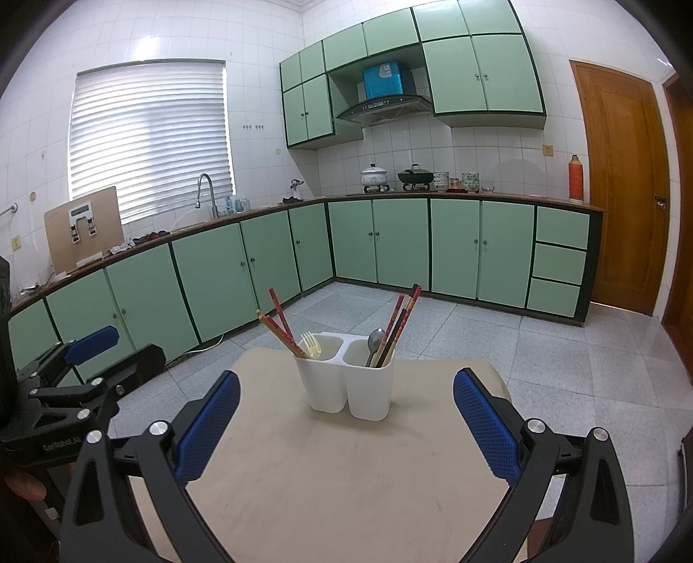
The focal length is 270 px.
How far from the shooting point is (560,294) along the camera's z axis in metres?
1.313

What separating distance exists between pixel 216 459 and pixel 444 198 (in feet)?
5.861

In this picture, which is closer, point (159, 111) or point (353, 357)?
point (353, 357)

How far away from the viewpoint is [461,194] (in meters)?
1.529

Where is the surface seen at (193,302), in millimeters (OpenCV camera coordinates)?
(-956, 49, 1460)

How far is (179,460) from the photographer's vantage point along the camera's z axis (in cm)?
5.9

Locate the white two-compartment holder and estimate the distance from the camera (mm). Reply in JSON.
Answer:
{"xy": [350, 380], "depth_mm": 377}

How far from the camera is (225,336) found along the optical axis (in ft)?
5.671

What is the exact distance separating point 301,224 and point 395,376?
1.791m

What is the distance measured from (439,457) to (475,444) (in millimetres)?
60

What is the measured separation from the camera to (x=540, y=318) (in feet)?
4.812

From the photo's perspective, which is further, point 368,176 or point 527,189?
point 368,176

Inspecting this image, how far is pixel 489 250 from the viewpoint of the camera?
1.551 meters

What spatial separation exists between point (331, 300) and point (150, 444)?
2.070 meters

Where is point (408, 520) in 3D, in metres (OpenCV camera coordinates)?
(0.076, 0.278, 0.233)

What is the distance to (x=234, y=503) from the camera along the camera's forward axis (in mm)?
262

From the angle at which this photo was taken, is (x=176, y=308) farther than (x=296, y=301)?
No

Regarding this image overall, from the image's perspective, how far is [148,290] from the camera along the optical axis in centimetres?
121.4
